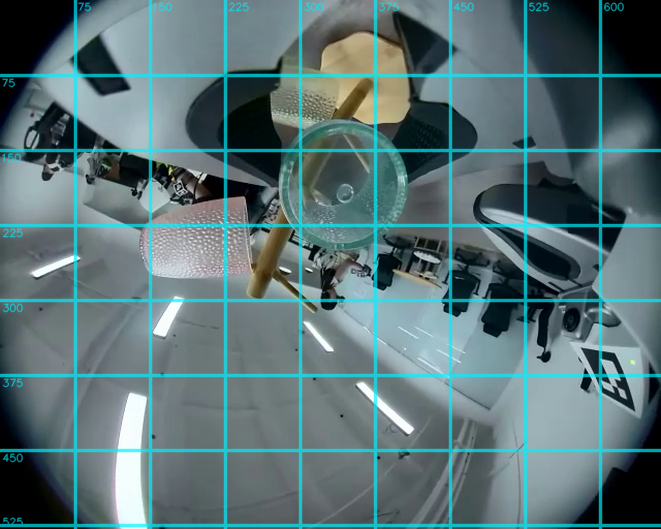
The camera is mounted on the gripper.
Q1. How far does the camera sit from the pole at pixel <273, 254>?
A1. ~0.15 m

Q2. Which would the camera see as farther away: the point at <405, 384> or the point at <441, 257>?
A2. the point at <405, 384>

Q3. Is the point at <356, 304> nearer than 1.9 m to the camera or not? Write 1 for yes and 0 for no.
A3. 0

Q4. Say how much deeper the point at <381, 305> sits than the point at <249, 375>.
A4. ~1.36 m

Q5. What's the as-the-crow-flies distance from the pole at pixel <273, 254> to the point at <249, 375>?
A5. ~3.55 m

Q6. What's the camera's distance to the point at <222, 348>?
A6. ~2.71 m

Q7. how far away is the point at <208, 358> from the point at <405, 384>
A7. ~4.08 m

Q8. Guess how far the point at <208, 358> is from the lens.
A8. ~2.27 m

